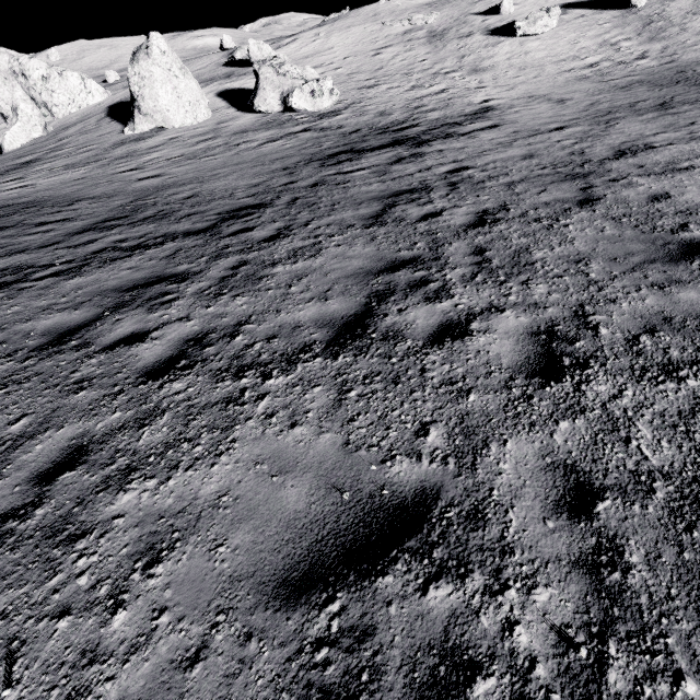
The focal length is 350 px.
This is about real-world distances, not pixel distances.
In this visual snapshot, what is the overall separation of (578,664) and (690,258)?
5259 mm

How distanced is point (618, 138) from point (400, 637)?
539 inches

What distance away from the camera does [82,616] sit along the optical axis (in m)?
2.13

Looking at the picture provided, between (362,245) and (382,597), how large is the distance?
18.0ft

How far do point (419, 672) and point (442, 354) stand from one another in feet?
8.37

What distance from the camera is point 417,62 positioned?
2853 cm

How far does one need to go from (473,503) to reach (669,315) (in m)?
3.27

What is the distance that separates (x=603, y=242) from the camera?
5.34 m

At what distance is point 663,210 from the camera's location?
6.00 metres

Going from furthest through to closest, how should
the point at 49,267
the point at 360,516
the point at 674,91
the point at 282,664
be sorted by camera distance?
the point at 674,91
the point at 49,267
the point at 360,516
the point at 282,664

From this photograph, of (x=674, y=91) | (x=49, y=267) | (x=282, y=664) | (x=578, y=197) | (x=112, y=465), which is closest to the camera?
(x=282, y=664)

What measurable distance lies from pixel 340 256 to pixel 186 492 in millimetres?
4480

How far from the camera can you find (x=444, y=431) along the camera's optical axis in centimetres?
290

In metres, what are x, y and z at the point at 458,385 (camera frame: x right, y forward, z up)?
(1.03, 3.30, -0.33)

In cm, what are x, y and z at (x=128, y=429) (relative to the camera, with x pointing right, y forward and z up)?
(-211, 333, -75)

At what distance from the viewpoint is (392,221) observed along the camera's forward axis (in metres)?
7.21

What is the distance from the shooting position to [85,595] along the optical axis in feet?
7.27

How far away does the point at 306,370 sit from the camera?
12.2 feet

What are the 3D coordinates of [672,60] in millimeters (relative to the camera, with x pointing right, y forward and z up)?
(20434, 22203, 18352)

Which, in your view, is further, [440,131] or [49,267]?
[440,131]

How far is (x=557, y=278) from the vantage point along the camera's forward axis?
15.3 ft

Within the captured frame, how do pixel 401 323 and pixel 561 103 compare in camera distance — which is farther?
pixel 561 103

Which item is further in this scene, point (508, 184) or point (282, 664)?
point (508, 184)
